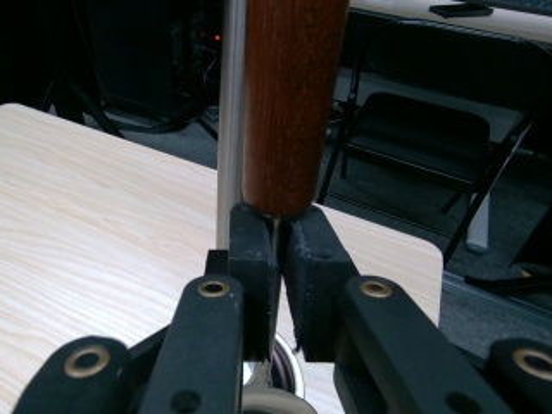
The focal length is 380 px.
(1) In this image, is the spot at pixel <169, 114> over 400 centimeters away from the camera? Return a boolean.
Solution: false
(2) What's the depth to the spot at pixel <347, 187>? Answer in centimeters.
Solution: about 161.5 centimeters
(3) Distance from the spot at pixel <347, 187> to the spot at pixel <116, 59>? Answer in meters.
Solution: about 1.134 meters
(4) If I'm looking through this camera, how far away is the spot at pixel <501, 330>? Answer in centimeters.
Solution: about 116.3 centimeters
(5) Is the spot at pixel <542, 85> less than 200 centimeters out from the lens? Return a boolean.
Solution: true
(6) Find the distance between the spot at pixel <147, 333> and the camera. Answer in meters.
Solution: about 0.364 meters
